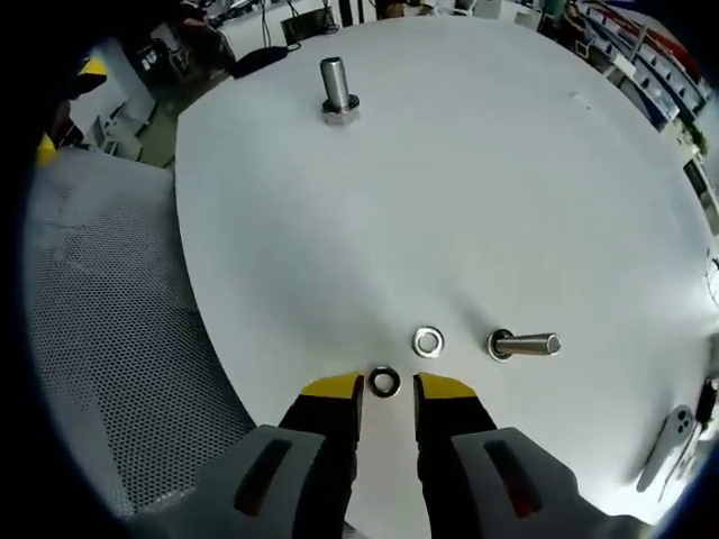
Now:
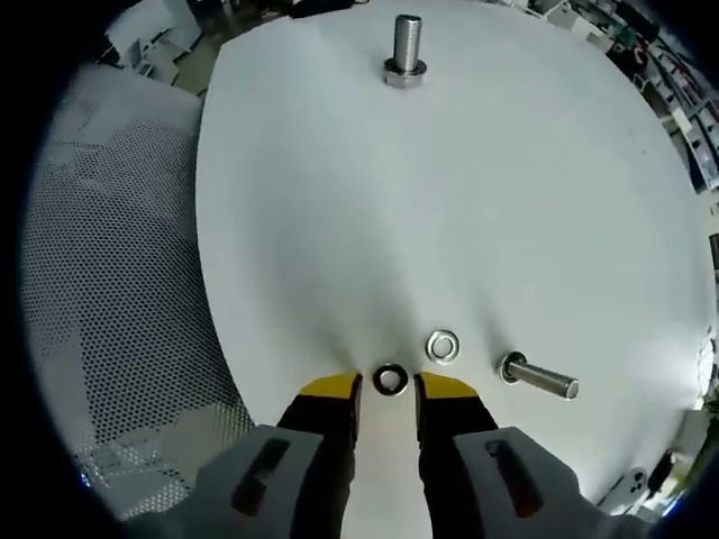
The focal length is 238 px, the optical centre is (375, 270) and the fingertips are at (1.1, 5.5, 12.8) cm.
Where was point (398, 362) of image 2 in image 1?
[389, 364]
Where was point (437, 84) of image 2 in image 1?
[373, 113]
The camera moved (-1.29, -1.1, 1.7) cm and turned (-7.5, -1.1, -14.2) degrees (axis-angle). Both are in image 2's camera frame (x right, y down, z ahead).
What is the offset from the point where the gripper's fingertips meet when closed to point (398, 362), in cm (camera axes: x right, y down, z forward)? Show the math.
Same point in image 1: (389, 364)
Lens distortion: small
Corrected for the turn = (389, 364) rotated by (7.5, 1.1, 14.2) degrees = (374, 331)
Parallax in y = 331 − 362 = -31 px
Pixels from centre = 331 − 270 = 61 px
Depth = (focal length × move down − pixels from centre × move ahead) ÷ parallax = (238 × (-1.1) − 61 × 1.7) ÷ (-31) = (-261.8 − 103.7) ÷ (-31) = -365.5 ÷ (-31) = 11.8 cm
Right of the camera ≈ 1.2 cm
Down from the camera ≈ 4.9 cm
From the fingertips = (right, down, depth) − fingertips = (1.2, 4.9, 11.8) − (1.1, 5.5, 12.8) = (0.1, -0.6, -1.0) cm
Between the fingers? yes
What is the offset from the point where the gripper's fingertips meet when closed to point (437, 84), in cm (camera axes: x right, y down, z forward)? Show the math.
Same point in image 1: (373, 113)
Lens distortion: too large to triangulate
Estimated depth ≈ 15.8 cm
Right of the camera ≈ 5.5 cm
Down from the camera ≈ -16.4 cm
From the fingertips = (right, down, depth) − fingertips = (5.5, -16.4, 15.8) − (1.1, 5.5, 12.8) = (4.4, -21.9, 3.0) cm
Between the fingers? no
